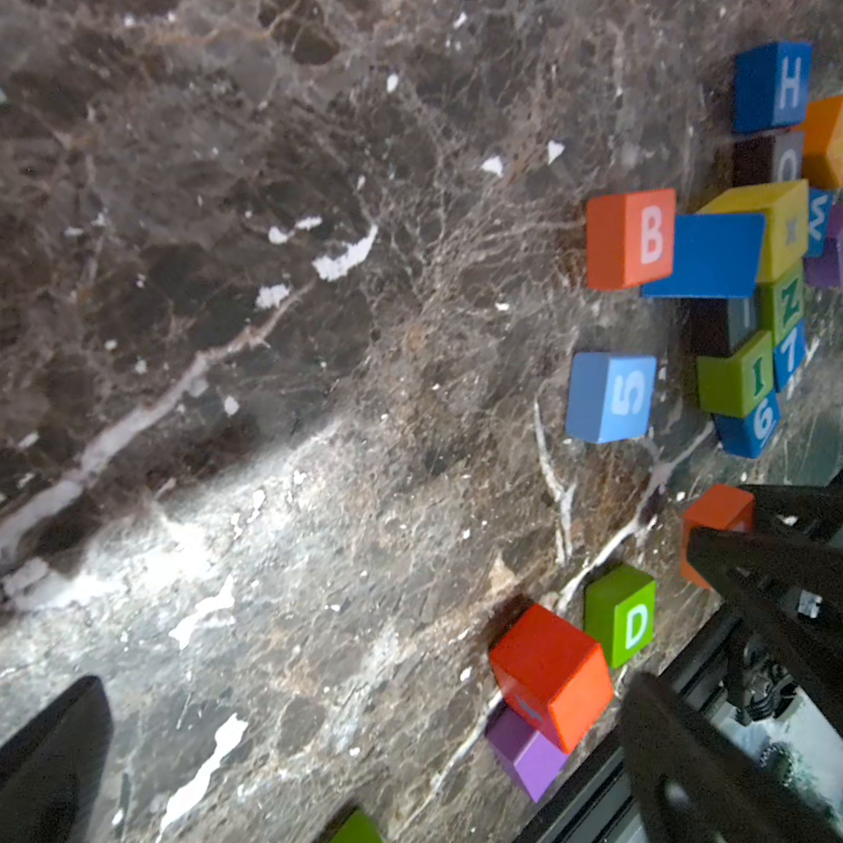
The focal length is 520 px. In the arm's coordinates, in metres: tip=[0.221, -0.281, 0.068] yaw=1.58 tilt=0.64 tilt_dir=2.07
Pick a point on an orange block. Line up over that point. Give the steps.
Orange block: at (549, 666)
Where the gripper would land: (254, 578)
Offset right in the image: about 0.098 m
Offset up in the image: about -0.051 m
Image right, in the arm's axes = (cos(yaw), sin(yaw)) = (cos(1.58), sin(1.58)) = (-0.009, 1.000)
Image up, in the arm's axes = (-sin(yaw), cos(yaw)) = (-1.000, -0.009)
Move = offset right * image right + offset up * image up = 0.098 * (-0.009, 1.000) + (-0.051) * (-1.000, -0.009) = (0.050, 0.098) m
New position = tip + move = (0.221, -0.281) + (0.050, 0.098) = (0.271, -0.183) m
Distance to move = sqrt(0.050^2 + 0.098^2) = 0.110 m
Lined up before the move (within 0.02 m)? 0.110 >= 0.02, so no
